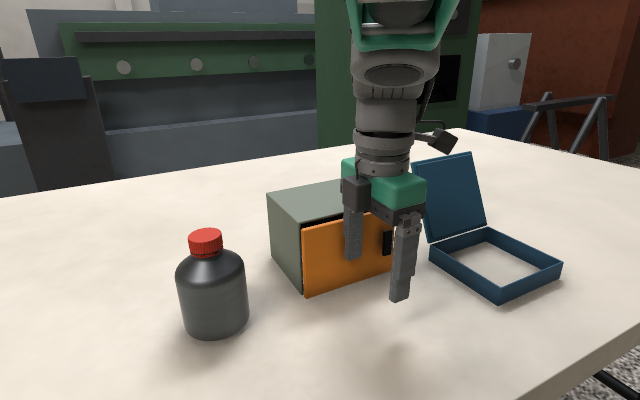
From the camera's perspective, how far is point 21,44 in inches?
190.57

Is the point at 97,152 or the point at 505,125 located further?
the point at 505,125

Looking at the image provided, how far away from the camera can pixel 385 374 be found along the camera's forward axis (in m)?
0.418

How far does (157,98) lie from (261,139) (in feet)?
3.482

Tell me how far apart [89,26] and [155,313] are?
338.4 centimetres

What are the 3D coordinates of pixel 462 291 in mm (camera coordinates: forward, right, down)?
(554, 211, 136)

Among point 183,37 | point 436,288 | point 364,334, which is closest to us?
point 364,334

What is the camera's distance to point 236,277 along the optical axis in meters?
0.456

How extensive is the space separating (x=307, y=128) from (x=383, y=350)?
3.842m

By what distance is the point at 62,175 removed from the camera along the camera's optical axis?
301.6 centimetres

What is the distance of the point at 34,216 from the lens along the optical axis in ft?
2.749

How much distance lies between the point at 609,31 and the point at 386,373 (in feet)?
13.177

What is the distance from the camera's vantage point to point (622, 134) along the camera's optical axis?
344.2cm

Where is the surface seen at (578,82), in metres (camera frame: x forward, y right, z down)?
(3.485, 2.414, -1.097)

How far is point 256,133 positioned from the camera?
3907mm

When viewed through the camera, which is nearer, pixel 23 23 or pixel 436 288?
pixel 436 288

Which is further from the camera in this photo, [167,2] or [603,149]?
[167,2]

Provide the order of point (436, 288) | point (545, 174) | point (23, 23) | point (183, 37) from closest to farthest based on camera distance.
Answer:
point (436, 288) < point (545, 174) < point (183, 37) < point (23, 23)

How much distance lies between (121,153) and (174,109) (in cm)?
65.4

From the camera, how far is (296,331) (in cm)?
48.4

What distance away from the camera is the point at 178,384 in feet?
1.349

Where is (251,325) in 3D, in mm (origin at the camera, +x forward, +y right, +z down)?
(496, -91, 167)

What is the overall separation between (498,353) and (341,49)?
2.658m
